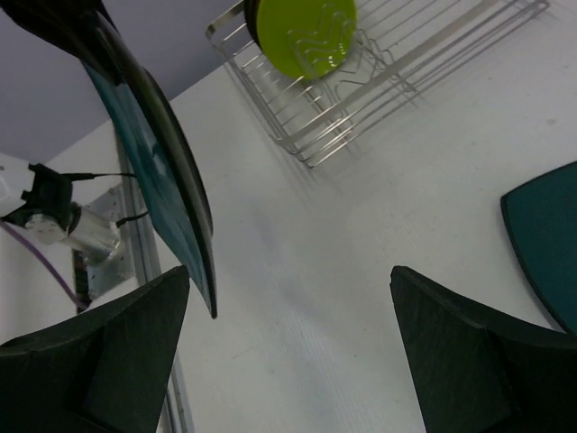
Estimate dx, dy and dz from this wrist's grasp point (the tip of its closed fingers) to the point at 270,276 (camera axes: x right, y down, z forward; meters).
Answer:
(-0.026, 0.050, 0.306)

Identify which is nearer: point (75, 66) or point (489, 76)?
point (489, 76)

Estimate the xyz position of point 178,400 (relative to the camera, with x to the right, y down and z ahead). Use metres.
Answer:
(-0.140, 0.222, 0.432)

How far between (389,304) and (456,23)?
0.394 meters

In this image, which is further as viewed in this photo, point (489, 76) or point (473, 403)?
point (489, 76)

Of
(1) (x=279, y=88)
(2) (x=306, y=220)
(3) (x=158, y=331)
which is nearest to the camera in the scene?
(3) (x=158, y=331)

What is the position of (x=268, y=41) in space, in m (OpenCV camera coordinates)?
(-0.036, -0.256, 0.509)

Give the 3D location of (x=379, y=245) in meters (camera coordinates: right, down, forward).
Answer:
(0.101, 0.032, 0.418)

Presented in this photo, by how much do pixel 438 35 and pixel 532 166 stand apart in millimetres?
220

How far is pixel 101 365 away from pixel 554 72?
54.1 cm

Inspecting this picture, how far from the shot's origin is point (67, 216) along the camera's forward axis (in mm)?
487

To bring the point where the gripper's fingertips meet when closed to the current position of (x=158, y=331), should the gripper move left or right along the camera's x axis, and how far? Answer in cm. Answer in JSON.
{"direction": "left", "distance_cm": 4.1}

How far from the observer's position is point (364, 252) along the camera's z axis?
42.1cm

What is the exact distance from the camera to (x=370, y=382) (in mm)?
360

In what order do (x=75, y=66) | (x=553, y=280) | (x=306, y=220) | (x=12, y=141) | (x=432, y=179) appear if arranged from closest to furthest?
(x=553, y=280), (x=432, y=179), (x=306, y=220), (x=75, y=66), (x=12, y=141)

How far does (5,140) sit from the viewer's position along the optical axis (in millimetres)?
703

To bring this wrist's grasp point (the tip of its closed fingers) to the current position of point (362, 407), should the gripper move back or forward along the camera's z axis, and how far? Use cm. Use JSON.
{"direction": "forward", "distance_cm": 20.4}

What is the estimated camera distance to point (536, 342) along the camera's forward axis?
6.6 centimetres

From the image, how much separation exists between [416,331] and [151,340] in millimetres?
85

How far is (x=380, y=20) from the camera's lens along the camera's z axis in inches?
22.57

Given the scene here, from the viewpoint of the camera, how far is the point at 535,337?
0.234ft

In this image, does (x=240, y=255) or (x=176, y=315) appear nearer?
(x=176, y=315)

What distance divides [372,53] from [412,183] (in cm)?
23.8

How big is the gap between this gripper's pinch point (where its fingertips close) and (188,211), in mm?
65

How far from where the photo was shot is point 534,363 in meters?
0.061

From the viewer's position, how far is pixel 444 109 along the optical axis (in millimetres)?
462

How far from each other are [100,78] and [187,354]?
0.344m
